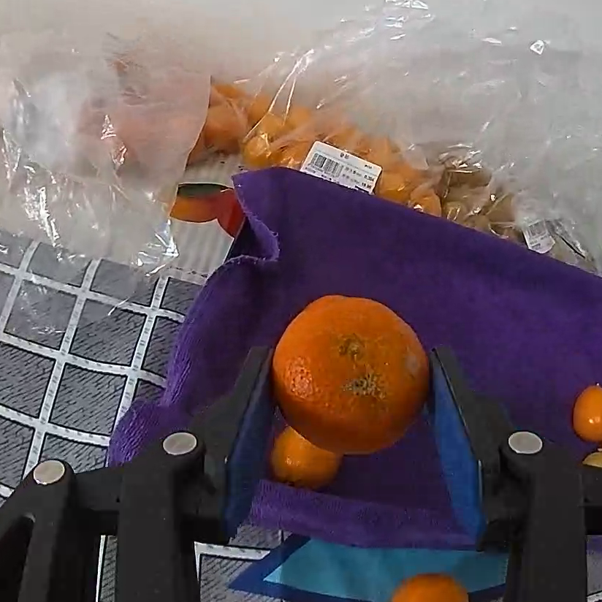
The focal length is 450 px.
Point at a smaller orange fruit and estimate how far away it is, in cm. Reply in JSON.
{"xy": [300, 459], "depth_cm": 17.3}
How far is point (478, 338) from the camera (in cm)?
29.0
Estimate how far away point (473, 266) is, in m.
0.32
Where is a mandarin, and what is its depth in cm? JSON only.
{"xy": [349, 372], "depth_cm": 10.0}
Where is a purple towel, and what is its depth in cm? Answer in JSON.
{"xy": [503, 292], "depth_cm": 32.7}
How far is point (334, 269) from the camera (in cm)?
29.2
